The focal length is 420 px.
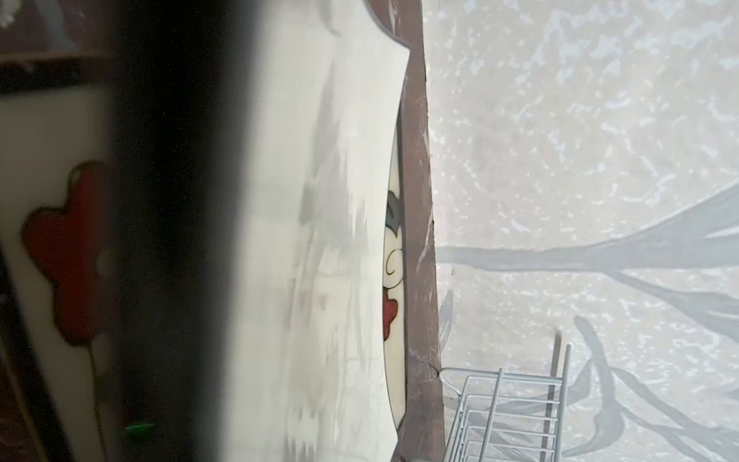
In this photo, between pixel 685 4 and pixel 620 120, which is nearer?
pixel 685 4

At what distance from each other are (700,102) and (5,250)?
0.408 metres

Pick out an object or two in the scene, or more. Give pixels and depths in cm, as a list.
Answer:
- floral black-rimmed plate [29,210]: 7.5 cm

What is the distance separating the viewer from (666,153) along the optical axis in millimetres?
362

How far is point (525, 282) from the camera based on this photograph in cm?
44.6

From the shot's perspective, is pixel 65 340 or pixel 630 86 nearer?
pixel 65 340

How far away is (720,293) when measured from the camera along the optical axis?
0.394 meters

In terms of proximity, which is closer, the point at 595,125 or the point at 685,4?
the point at 685,4

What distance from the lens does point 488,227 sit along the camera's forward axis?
1.421ft

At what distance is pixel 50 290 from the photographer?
78 mm

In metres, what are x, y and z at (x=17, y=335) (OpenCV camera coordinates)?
(-0.073, 0.020, 0.075)

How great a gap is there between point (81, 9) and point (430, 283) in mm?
355

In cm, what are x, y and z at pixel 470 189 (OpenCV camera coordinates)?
(9.0, -3.4, 42.2)

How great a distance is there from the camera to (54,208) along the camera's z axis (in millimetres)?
78

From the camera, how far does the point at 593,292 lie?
0.429m

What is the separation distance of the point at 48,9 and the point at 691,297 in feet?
1.552

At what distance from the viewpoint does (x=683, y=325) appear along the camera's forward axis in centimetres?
41.6

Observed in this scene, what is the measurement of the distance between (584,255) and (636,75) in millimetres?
143
